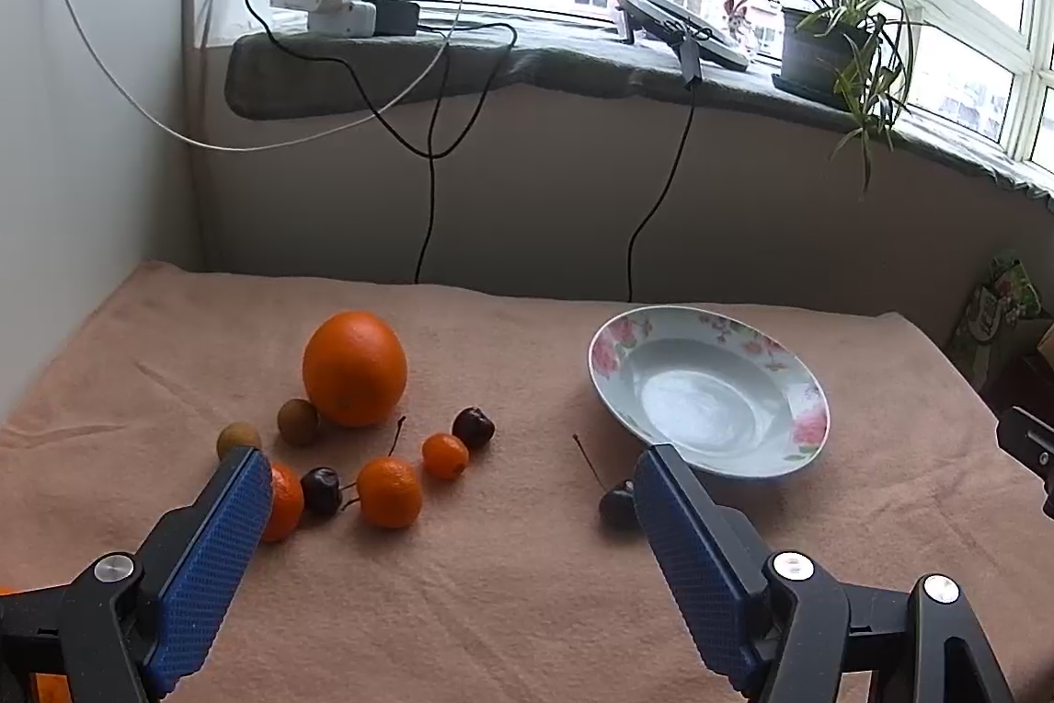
I need the width of the big orange located at (354,364). [millimeters]

63mm

Of the two, the big orange located at (354,364) and the grey windowsill, which one is farther back?

The grey windowsill

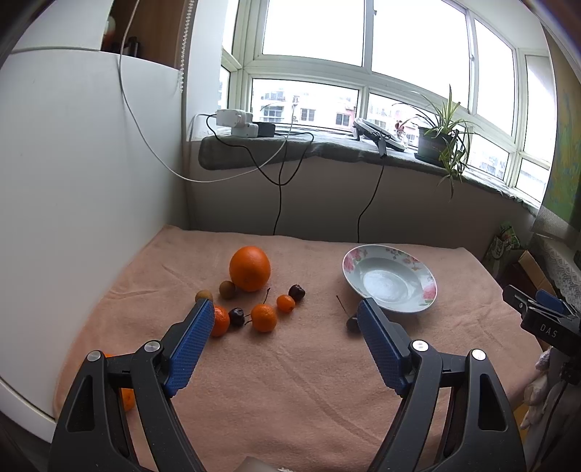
Of the two, the big orange located at (249,263) and the floral plate, which one is farther back?

The floral plate

